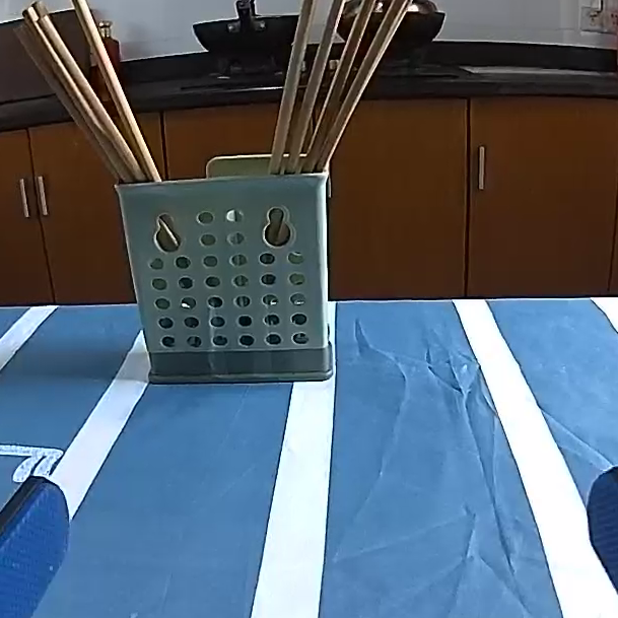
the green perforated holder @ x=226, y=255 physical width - 127 millimeters
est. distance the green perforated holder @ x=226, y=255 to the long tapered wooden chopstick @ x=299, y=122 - 97 millimeters
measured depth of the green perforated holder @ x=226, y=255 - 391 millimeters
